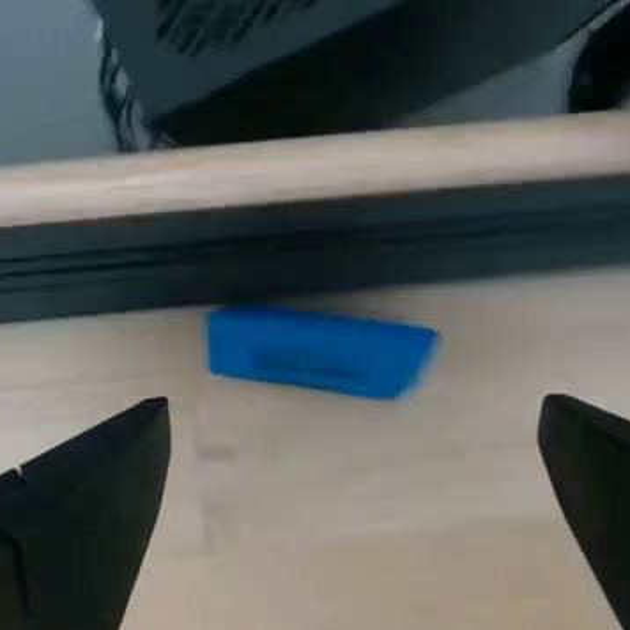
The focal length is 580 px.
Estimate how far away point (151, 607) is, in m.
0.148
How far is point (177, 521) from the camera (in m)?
0.145
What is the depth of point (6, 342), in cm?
13.9
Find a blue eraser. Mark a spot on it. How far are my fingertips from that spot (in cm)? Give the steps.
Where the fingertips would meet: pixel (353, 418), depth ~ 10.9 cm
Blue eraser: pixel (322, 351), depth ~ 12.8 cm
Forward = object depth - fingertip depth = 12.8 - 10.9 = 1.9 cm
Right of the fingertips ~ -0.5 cm
Down from the fingertips ~ -1.2 cm
Straight-line distance = sqrt(forward**2 + right**2 + down**2) = sqrt(1.9**2 + (-0.5)**2 + (-1.2)**2) = 2.3 cm
